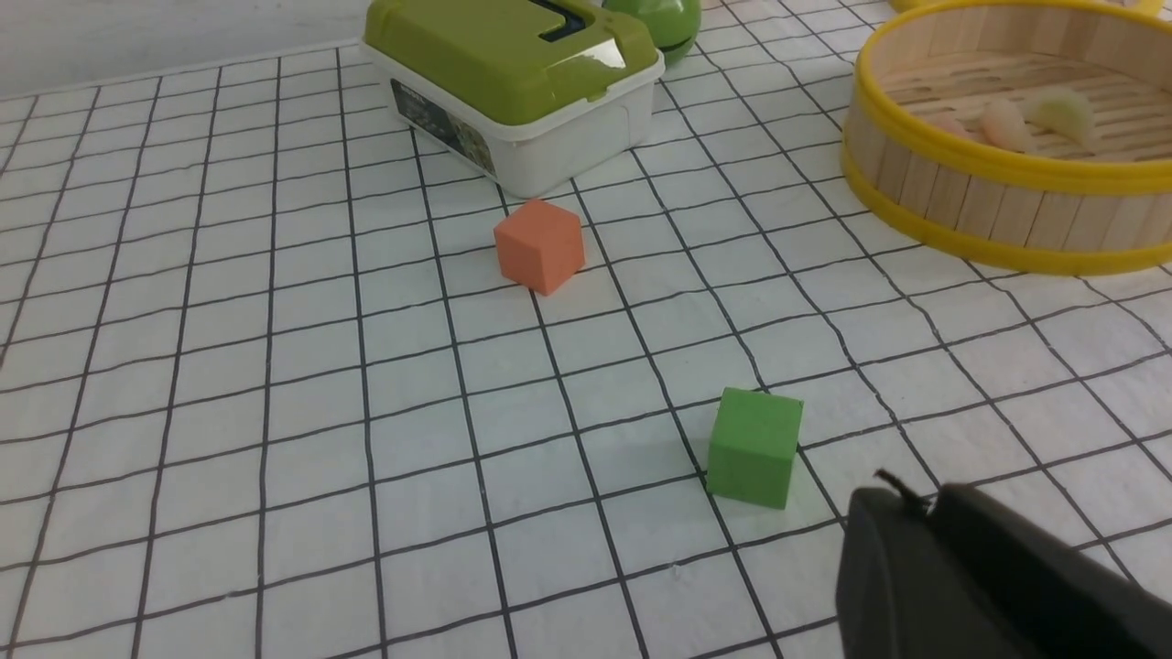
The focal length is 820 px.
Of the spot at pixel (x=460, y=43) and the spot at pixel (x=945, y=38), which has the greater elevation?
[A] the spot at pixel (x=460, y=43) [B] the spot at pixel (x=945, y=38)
[A] the spot at pixel (x=460, y=43)
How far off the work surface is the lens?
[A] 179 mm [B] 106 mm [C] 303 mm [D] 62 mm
[C] 303 mm
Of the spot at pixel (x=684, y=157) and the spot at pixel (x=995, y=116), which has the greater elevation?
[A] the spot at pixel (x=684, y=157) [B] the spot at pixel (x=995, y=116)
[B] the spot at pixel (x=995, y=116)
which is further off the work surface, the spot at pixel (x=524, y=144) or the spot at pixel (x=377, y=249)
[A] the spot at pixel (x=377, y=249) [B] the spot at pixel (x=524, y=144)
[B] the spot at pixel (x=524, y=144)
